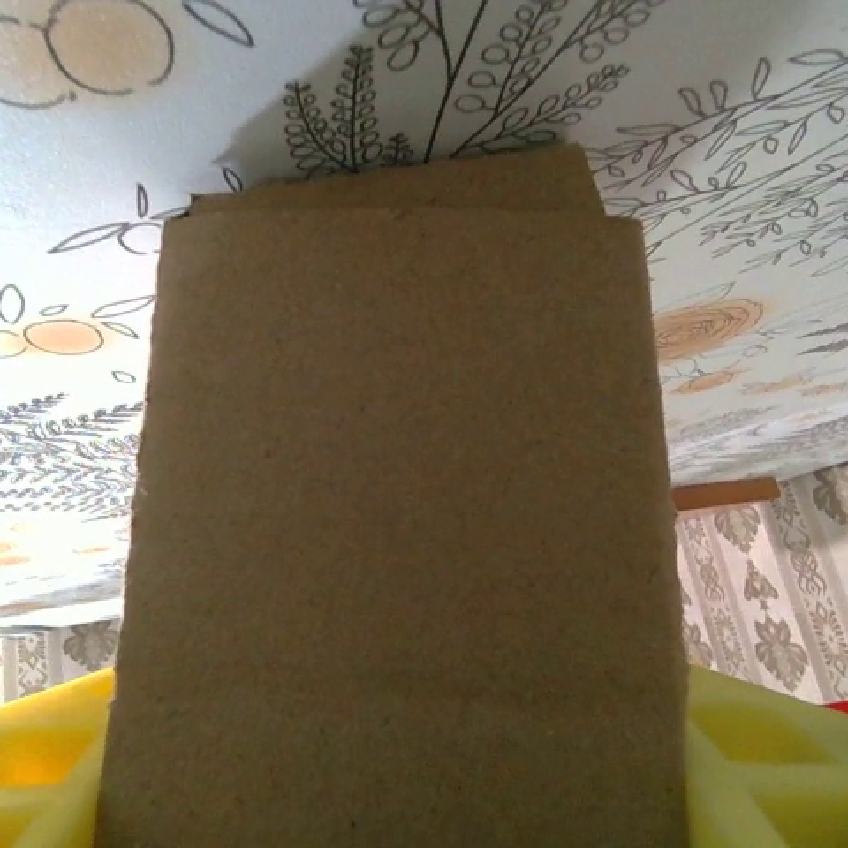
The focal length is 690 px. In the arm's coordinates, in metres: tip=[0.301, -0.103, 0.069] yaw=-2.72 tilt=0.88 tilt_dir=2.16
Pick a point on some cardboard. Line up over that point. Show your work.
Cardboard: at (401, 631)
Spot straight below the gripper: (304, 299)
Error right in the picture ≈ 0.002 m
Error up in the picture ≈ 0.037 m (measured in the arm's xy plane; from this camera angle, the point appears below the landing spot)
Picture right, in the arm's axes = (cos(yaw), sin(yaw)) = (cos(-2.72), sin(-2.72)) = (-0.912, -0.409)
Picture up, in the arm's axes = (-sin(yaw), cos(yaw)) = (0.409, -0.912)
Move = error right * picture right + error up * picture up = 0.002 * (-0.912, -0.409) + 0.037 * (0.409, -0.912) = (0.013, -0.035) m
Target = tip + move = (0.301, -0.103) + (0.013, -0.035) = (0.314, -0.138) m
Length of the move = sqrt(0.013^2 + (-0.035)^2) = 0.037 m
Already lined up (within 0.02 m)? 0.037 >= 0.02, so no
